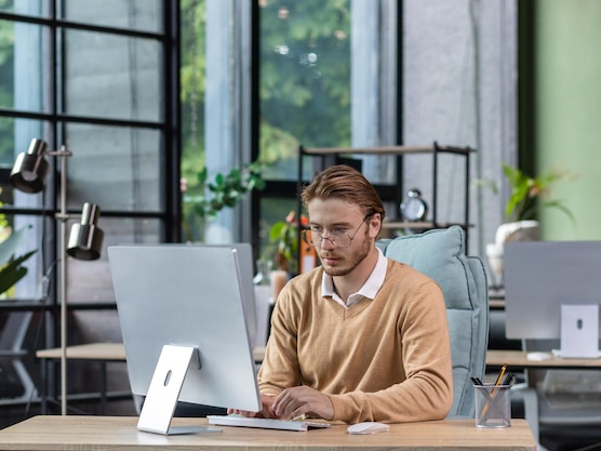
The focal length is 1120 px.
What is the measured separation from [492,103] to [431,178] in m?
0.77

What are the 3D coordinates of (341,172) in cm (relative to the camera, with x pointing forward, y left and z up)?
(244, -9, 12)

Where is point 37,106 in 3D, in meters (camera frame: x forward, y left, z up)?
(5.47, 1.28, 0.58)

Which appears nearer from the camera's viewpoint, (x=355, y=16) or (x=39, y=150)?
(x=39, y=150)

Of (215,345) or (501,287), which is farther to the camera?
(501,287)

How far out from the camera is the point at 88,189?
18.6 feet

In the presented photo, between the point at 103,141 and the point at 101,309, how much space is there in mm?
858

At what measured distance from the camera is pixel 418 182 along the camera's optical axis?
755 cm

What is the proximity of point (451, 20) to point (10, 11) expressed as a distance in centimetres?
337

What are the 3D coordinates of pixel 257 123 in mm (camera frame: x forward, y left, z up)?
(6740, 256, 610)

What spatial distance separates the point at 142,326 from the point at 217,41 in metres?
4.52

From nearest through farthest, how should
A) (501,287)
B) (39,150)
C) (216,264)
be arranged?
(216,264), (39,150), (501,287)

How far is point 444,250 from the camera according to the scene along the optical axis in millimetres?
2915

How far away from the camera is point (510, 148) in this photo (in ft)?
25.6

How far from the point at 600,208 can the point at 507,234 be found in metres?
0.88

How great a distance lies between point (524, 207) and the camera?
775cm

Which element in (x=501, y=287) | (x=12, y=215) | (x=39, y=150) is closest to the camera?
(x=39, y=150)

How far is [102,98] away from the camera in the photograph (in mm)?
5700

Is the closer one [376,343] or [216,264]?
[216,264]

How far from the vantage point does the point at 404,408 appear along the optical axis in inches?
88.5

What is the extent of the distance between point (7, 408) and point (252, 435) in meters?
3.45

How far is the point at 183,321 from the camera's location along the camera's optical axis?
213 centimetres

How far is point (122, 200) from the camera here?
581 centimetres
